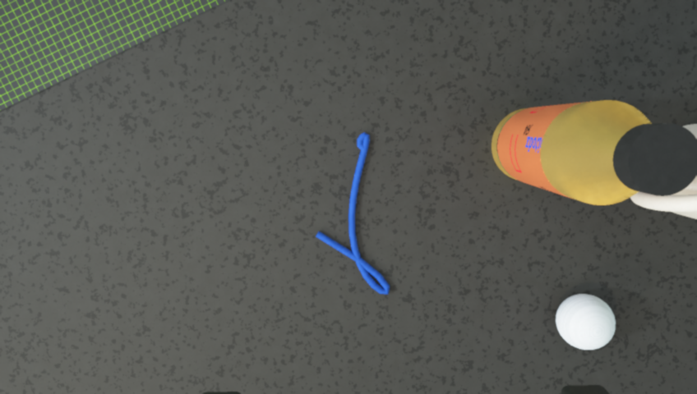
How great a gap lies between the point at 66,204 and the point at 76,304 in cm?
7.8

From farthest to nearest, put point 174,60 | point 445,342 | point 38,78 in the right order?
point 38,78
point 445,342
point 174,60

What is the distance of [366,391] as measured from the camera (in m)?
0.41

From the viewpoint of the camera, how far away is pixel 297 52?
1.247ft

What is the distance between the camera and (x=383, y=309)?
40.5 centimetres

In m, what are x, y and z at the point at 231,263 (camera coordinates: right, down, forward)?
(-0.089, 0.051, 0.402)

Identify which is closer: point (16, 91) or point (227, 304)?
point (227, 304)

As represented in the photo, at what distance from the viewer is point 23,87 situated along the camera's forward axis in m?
1.29

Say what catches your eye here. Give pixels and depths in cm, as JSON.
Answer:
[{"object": "bottle", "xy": [595, 151], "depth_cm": 24.3}, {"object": "ball", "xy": [585, 322], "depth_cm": 36.6}]

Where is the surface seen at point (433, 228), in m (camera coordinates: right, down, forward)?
(0.064, 0.024, 0.396)

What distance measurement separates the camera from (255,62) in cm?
38.1

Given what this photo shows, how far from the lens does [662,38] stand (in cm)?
37.6

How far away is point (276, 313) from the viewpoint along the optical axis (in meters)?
0.41

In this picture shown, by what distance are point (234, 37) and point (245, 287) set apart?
186 millimetres

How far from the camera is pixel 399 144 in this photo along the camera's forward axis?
15.28 inches

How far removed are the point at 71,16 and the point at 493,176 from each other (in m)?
1.24

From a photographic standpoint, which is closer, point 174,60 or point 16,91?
point 174,60

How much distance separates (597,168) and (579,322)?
6.56 inches
